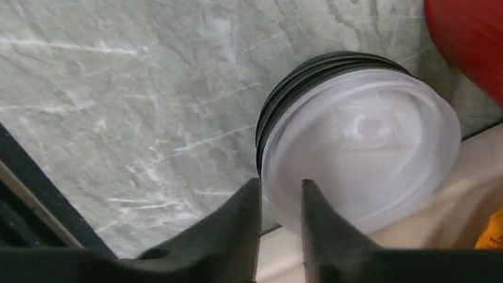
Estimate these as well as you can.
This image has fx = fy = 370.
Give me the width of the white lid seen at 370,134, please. 0.093 metres.
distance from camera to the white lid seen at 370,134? 0.167 metres.
